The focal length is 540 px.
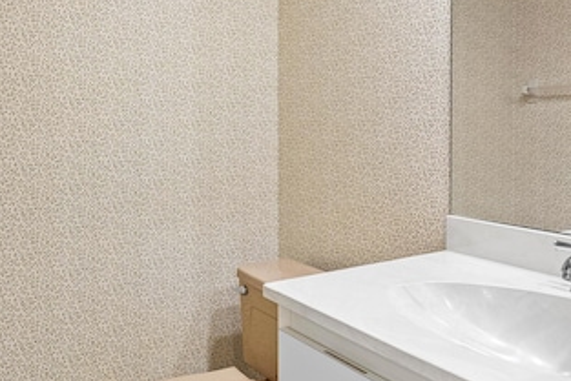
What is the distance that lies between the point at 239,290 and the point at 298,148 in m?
0.57

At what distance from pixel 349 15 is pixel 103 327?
133 cm

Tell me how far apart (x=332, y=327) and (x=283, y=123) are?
118 cm

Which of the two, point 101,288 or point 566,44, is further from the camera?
point 101,288

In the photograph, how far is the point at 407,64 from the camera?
156cm

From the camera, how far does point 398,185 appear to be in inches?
63.7

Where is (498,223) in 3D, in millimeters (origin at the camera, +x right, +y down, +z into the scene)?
(549, 80, 1401)

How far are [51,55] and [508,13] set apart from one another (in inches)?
53.5

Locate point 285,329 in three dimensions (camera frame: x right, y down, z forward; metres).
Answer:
(0.00, 0.30, 1.22)

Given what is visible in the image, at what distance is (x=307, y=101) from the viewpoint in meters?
1.95

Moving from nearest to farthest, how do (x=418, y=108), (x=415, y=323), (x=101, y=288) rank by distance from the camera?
(x=415, y=323), (x=418, y=108), (x=101, y=288)

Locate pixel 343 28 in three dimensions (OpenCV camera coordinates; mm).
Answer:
(196, -548, 1768)

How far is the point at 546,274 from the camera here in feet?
4.20

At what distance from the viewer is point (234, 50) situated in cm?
200

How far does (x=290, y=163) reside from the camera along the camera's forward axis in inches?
81.4

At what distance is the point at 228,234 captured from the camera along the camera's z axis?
205cm

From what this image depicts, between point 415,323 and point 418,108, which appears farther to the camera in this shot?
point 418,108

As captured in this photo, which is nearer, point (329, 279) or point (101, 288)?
point (329, 279)

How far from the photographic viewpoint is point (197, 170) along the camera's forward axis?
1964 millimetres

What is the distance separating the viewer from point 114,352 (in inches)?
73.2

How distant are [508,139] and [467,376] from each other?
0.80 m

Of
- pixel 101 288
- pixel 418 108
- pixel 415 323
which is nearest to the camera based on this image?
pixel 415 323

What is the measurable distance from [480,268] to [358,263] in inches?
19.9
